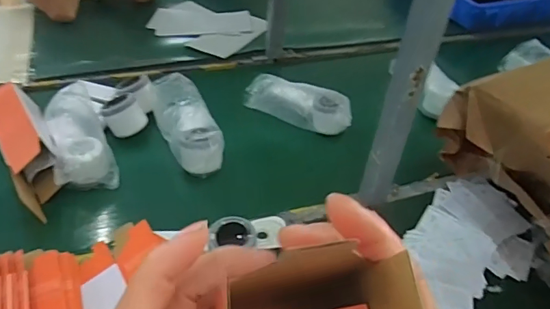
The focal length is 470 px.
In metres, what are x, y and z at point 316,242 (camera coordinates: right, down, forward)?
(0.017, 0.037, 0.194)

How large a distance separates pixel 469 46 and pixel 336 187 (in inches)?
24.45

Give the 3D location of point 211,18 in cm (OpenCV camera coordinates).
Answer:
(-14.4, -31.1, 105.9)

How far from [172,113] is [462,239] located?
1.473ft

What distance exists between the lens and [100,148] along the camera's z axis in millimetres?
661

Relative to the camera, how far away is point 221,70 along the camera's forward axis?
3.027 ft

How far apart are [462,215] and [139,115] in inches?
20.27

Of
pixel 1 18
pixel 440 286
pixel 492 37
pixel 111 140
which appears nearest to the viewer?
pixel 440 286

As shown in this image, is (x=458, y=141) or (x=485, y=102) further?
(x=458, y=141)

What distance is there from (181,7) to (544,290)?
2.988ft

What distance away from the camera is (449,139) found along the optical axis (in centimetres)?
66.2

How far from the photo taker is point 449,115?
63.0 cm

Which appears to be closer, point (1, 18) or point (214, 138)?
point (214, 138)

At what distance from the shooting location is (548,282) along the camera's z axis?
0.576 m

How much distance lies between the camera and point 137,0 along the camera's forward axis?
41.98 inches

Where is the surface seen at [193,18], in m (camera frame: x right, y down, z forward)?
(-0.185, -0.307, 1.053)

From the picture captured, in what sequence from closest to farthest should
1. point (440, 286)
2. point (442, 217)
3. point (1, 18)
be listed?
point (440, 286) → point (442, 217) → point (1, 18)

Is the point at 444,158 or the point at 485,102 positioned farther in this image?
the point at 444,158

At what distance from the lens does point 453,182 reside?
697 millimetres

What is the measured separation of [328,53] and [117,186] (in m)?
0.523

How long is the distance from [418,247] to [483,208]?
124mm

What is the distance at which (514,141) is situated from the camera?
535 mm

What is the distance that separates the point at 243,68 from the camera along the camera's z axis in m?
0.936
